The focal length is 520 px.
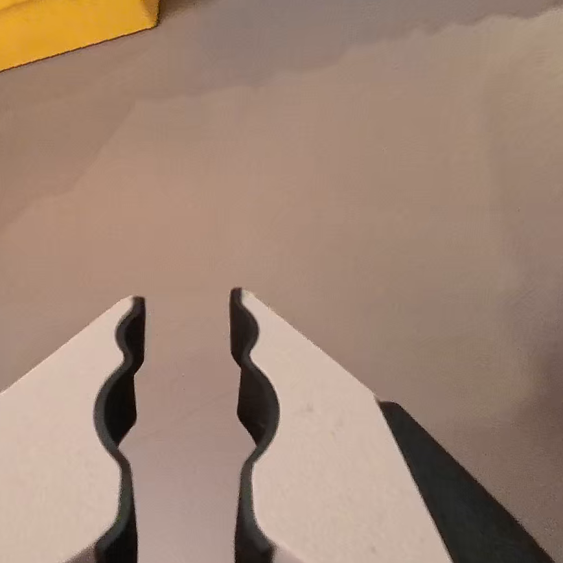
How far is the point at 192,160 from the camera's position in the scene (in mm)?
340

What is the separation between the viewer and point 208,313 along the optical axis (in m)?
0.295

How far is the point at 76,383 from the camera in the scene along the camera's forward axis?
3.59 inches

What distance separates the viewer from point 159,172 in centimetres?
34.3
